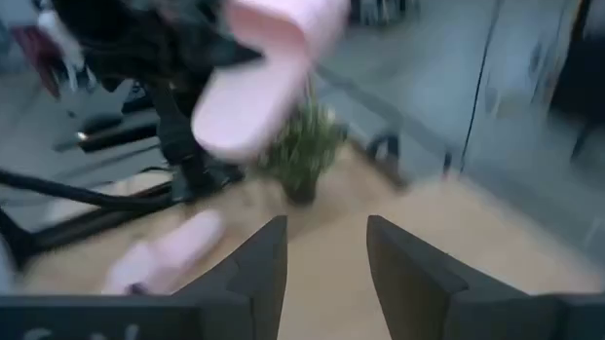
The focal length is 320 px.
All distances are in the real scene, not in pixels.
The spot at pixel [313, 161] lies at a distance from the spot at pixel [307, 201] of about 139 millimeters.
In this image, the depth of the spot at pixel [126, 53] is roughly 319 millimeters.
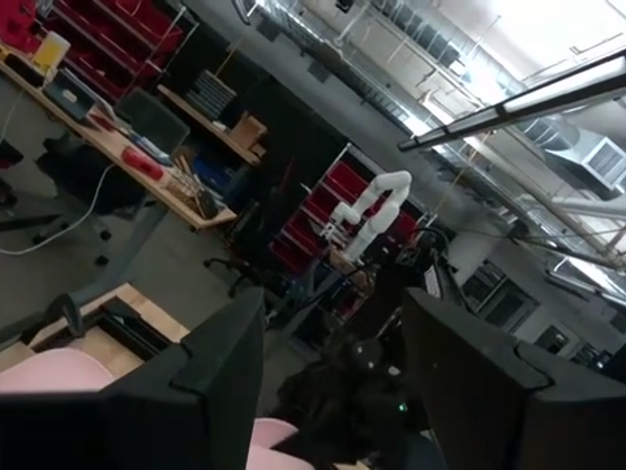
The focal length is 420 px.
The spot at pixel [76, 328] lies at a distance from the spot at pixel [363, 204] of about 2100 millimeters.
In this image, the depth of the spot at pixel [363, 204] is roughly 2583 millimeters.
